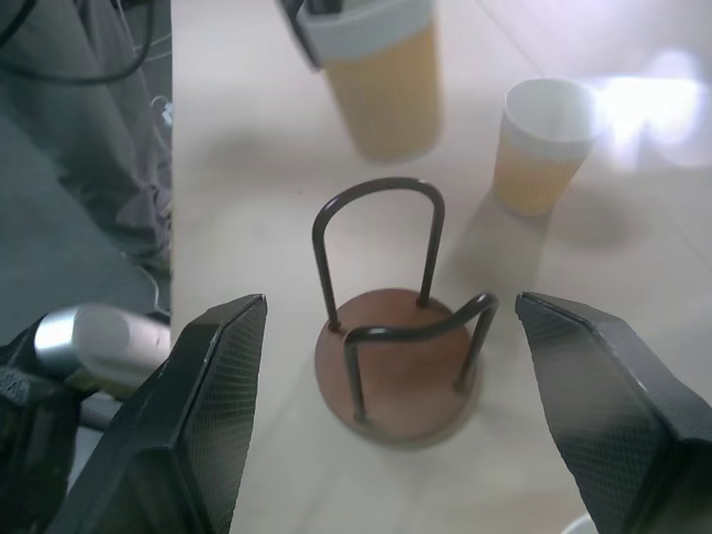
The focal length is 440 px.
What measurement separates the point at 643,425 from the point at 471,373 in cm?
21.7

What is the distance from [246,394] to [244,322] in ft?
0.048

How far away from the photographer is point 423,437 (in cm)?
25.8

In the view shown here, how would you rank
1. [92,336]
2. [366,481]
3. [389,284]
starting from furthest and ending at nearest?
1. [92,336]
2. [389,284]
3. [366,481]

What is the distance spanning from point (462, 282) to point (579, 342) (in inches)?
9.73

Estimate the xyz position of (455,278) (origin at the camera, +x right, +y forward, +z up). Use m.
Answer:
(0.077, 0.323, -0.009)

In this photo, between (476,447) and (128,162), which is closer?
(476,447)

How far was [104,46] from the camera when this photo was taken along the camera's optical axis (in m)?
0.816

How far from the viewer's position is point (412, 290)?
12.20 inches

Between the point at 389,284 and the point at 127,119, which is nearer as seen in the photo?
the point at 389,284

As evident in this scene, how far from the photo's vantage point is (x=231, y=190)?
1.260 feet

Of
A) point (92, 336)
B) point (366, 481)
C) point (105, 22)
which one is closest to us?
point (366, 481)

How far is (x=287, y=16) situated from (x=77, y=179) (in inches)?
33.59

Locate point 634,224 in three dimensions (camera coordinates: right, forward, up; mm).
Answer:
(225, 345, 34)

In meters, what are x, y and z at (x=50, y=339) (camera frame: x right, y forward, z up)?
(-0.276, 0.403, -0.067)

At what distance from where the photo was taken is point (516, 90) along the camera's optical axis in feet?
1.031

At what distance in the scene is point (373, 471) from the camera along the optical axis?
251 millimetres

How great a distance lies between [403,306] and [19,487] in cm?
30.9

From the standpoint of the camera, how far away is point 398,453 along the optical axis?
0.256 metres

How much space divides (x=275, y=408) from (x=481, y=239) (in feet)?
0.647

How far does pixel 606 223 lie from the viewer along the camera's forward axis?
1.139 ft

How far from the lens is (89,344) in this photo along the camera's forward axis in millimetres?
413

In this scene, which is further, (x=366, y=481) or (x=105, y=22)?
(x=105, y=22)
